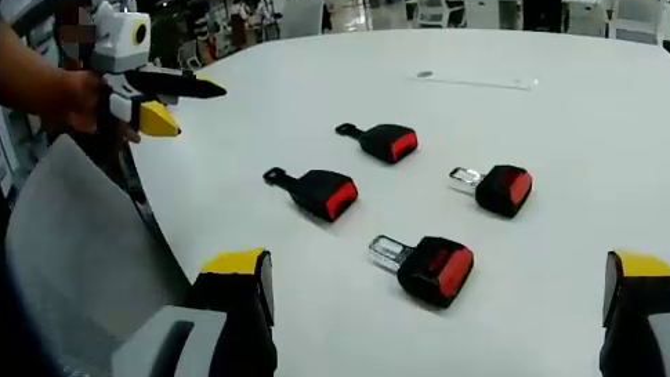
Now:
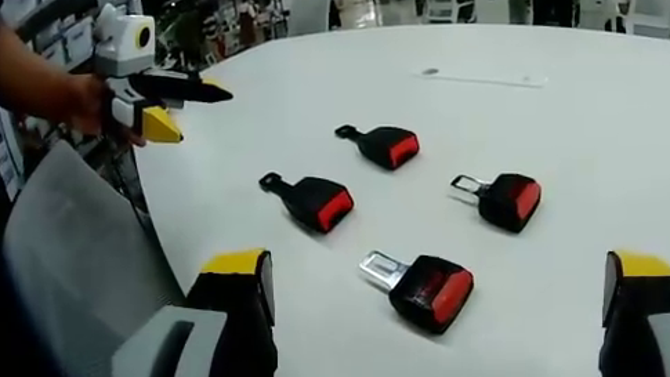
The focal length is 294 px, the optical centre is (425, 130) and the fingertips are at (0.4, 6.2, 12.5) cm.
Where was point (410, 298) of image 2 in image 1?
[417, 275]
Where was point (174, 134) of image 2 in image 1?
[173, 128]
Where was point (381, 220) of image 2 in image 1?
[385, 209]
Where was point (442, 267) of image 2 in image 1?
[446, 245]
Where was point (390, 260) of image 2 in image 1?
[396, 243]
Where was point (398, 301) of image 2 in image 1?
[405, 279]
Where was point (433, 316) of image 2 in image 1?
[439, 290]
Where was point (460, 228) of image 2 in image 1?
[459, 214]
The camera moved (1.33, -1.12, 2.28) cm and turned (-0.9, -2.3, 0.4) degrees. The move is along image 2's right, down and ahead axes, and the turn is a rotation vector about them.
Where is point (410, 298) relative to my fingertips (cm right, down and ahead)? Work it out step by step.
Same point in image 1: (417, 275)
Lens distortion: too large to triangulate
Depth by eye: about 17.5 cm
Right of the camera: about -1.0 cm
Down from the camera: about 11.4 cm
From the fingertips = (right, down, depth) - fingertips = (-1.0, 11.4, 17.5) - (0.4, 6.2, 12.5) = (-1.4, 5.2, 5.0) cm
Between the fingers? no
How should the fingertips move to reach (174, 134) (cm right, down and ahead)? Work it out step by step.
Same point in image 1: (173, 128)
Lens distortion: too large to triangulate
Depth by eye: about 20.0 cm
Right of the camera: about -23.5 cm
Down from the camera: about 0.4 cm
From the fingertips = (right, down, depth) - fingertips = (-23.5, 0.4, 20.0) - (0.4, 6.2, 12.5) = (-23.9, -5.8, 7.5) cm
Between the fingers? no
